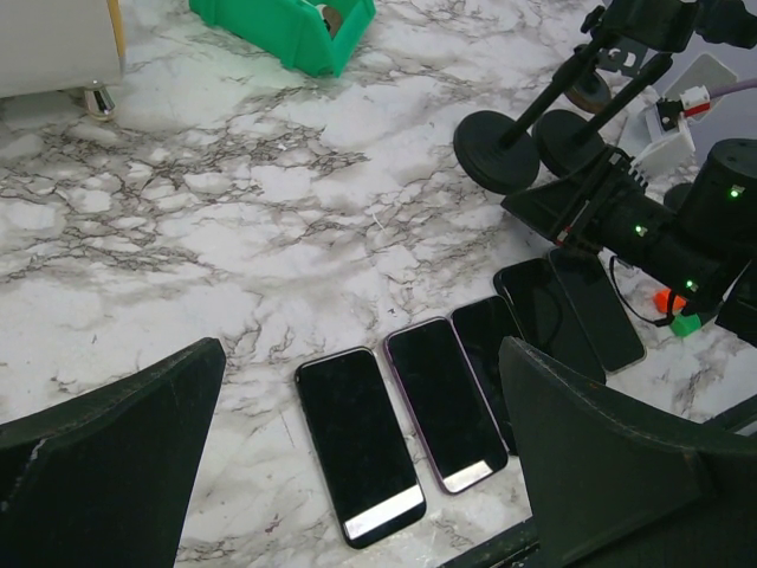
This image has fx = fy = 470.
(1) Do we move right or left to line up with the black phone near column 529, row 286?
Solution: right
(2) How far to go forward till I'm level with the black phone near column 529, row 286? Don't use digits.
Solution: nine inches
